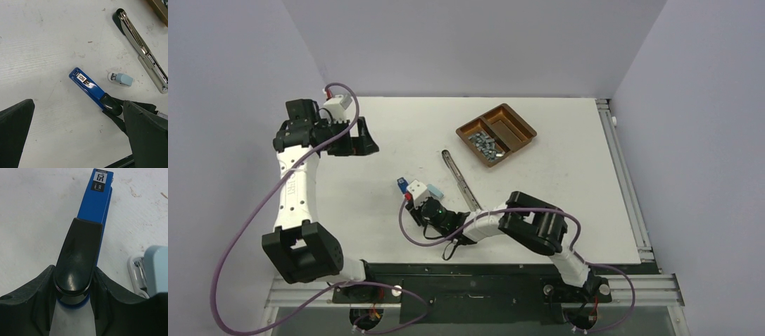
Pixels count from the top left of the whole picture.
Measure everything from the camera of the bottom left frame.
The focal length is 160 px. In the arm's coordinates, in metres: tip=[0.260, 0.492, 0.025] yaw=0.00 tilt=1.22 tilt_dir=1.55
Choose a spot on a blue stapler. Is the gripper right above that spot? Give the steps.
Blue stapler: pixel (97, 196)
Where the gripper would land: (73, 268)
Error right in the picture: about 0.022 m
Error up in the picture: about 0.064 m
Picture right, in the arm's axes = (cos(yaw), sin(yaw)) = (cos(0.00), sin(0.00)) = (1.000, 0.000)
Picture up, in the arm's axes = (-sin(yaw), cos(yaw)) = (0.000, 1.000)
Move = error right * picture right + error up * picture up = 0.022 * (1.000, 0.000) + 0.064 * (0.000, 1.000) = (0.022, 0.064) m
Target = tip + move = (0.260, 0.492) + (0.022, 0.064) = (0.282, 0.556) m
Distance to move = sqrt(0.022^2 + 0.064^2) = 0.068 m
Lined up (within 0.02 m)? 0.068 >= 0.02, so no
